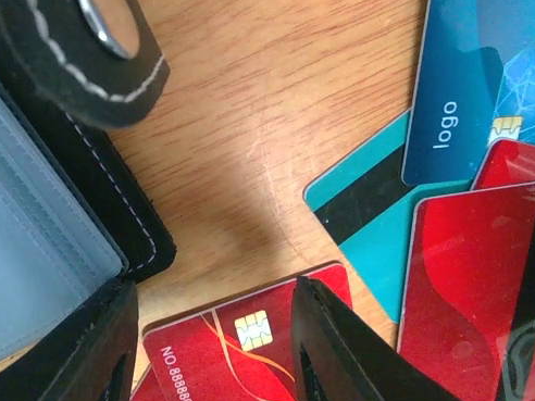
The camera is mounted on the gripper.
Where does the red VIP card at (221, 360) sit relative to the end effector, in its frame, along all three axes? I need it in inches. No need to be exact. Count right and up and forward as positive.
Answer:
+0, -1, +0
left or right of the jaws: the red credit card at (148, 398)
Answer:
left
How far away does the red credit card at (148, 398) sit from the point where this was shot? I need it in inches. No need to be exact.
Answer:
4
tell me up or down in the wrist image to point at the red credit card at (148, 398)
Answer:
down
